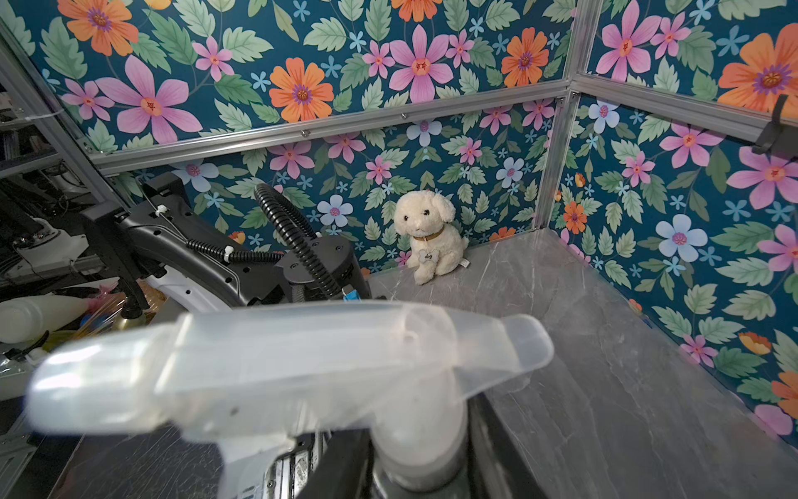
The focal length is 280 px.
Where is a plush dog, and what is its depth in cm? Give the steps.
Position in the image: (425, 210)
Edge pixels: (411, 192), (446, 273)
Apparent span = √((446 − 411)² + (273 − 192)²) = 88 px
Actual span ≈ 22.3 cm
Distance = focal length × actual span ÷ apparent span = 280 × 22.3 ÷ 88 = 71.0 cm
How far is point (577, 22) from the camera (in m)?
0.614
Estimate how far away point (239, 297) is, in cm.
30.0
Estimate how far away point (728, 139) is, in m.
0.443
